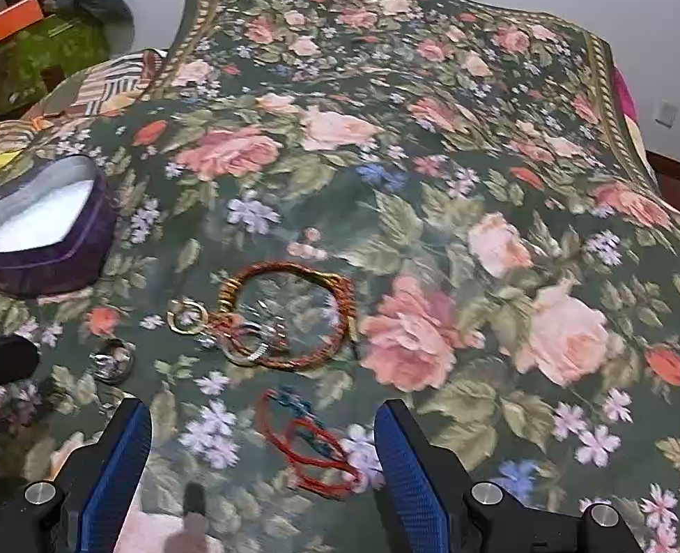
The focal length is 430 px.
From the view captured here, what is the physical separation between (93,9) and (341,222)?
1659mm

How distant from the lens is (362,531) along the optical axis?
0.13 metres

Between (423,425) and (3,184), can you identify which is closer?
(423,425)

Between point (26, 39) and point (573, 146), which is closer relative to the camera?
point (573, 146)

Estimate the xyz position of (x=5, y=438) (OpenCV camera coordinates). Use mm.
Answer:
(-146, 72, 139)

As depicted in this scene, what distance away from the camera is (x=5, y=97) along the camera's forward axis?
1.17m

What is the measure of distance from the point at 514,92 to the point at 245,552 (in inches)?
24.32

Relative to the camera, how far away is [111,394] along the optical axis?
163 mm

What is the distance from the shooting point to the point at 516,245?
204mm

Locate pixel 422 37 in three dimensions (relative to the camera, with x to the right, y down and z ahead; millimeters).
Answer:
(137, -353, 565)

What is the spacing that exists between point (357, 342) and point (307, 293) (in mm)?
34

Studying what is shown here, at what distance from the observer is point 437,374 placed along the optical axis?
0.17m

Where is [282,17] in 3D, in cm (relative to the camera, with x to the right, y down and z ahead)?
(-7.0, -40.1, 57.8)

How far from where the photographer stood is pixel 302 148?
10.08 inches

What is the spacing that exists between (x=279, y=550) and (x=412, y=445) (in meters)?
0.07

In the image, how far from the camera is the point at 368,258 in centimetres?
20.7

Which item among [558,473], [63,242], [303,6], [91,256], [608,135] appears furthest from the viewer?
[303,6]

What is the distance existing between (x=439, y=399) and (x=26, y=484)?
0.17 metres

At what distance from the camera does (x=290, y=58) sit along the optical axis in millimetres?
555

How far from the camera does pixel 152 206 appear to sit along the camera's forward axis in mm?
235

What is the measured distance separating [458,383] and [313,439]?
6.1cm

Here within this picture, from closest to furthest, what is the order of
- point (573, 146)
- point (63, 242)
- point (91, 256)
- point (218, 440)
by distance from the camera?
point (218, 440)
point (63, 242)
point (91, 256)
point (573, 146)
